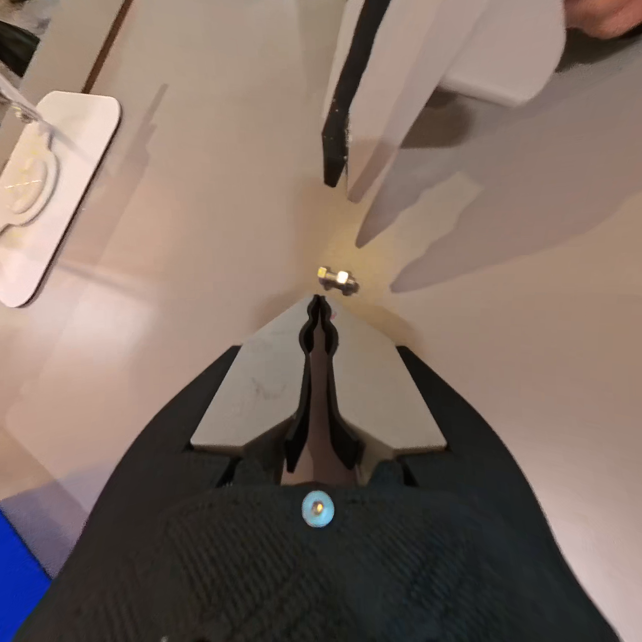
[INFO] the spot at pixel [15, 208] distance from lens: 0.27m.
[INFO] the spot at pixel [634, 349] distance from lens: 0.11m.
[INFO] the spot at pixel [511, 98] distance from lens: 0.09m.
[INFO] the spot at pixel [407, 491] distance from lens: 0.05m.
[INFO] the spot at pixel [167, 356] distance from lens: 0.19m.
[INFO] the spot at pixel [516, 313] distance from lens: 0.12m.
